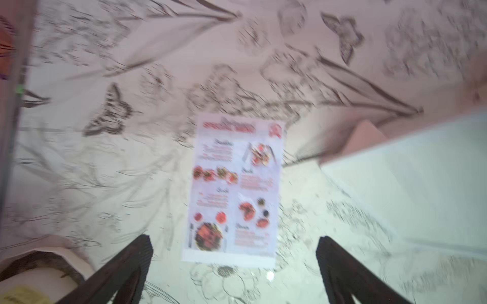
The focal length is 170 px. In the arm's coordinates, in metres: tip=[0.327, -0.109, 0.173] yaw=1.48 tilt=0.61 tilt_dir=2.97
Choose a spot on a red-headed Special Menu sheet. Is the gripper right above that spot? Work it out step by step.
Red-headed Special Menu sheet: at (235, 189)
Going straight down, the gripper lands at: (230, 200)
Offset right in the picture ≈ 0.008 m
Offset up in the picture ≈ 0.016 m
Picture right, in the arm's axes = (cos(yaw), sin(yaw)) = (cos(1.48), sin(1.48)) = (0.091, 0.996)
Picture up, in the arm's axes = (-sin(yaw), cos(yaw)) = (-0.996, 0.091)
Move = offset right × picture right + offset up × picture up = 0.008 × (0.091, 0.996) + 0.016 × (-0.996, 0.091) = (-0.015, 0.009) m
Target = tip + move = (0.327, -0.109) + (-0.015, 0.009) = (0.312, -0.100) m
Length of the move = √((-0.015)² + 0.009²) = 0.017 m
Lined up (within 0.02 m)? 0.017 < 0.02, so yes
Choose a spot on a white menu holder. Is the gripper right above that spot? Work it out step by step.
White menu holder: at (421, 189)
Going straight down, the gripper lands at: (230, 200)
Offset right in the picture ≈ 0.204 m
Offset up in the picture ≈ 0.021 m
Picture right, in the arm's axes = (cos(yaw), sin(yaw)) = (cos(1.48), sin(1.48)) = (0.091, 0.996)
Picture up, in the arm's axes = (-sin(yaw), cos(yaw)) = (-0.996, 0.091)
Move = offset right × picture right + offset up × picture up = 0.204 × (0.091, 0.996) + 0.021 × (-0.996, 0.091) = (-0.002, 0.205) m
Target = tip + move = (0.327, -0.109) + (-0.002, 0.205) = (0.325, 0.096) m
Length of the move = √((-0.002)² + 0.205²) = 0.205 m
Lined up (within 0.02 m)? 0.205 ≥ 0.02, so no
